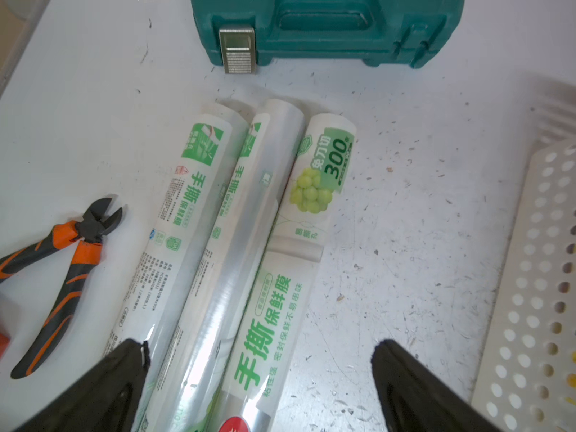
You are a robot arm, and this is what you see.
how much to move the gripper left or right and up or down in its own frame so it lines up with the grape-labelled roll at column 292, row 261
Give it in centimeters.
Right by 2.5cm and down by 2.7cm.
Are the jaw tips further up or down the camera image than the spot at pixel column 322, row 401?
Up.
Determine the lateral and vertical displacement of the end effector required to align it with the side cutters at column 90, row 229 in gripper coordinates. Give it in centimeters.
Left by 15.7cm and down by 2.4cm.
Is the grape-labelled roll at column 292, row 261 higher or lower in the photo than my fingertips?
Higher.
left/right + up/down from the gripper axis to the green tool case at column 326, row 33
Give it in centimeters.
Right by 6.2cm and up by 12.8cm.
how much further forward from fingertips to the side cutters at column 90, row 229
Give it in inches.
5.1in.
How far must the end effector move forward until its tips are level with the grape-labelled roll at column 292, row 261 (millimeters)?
90mm.
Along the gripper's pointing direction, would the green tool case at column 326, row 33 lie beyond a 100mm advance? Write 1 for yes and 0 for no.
1
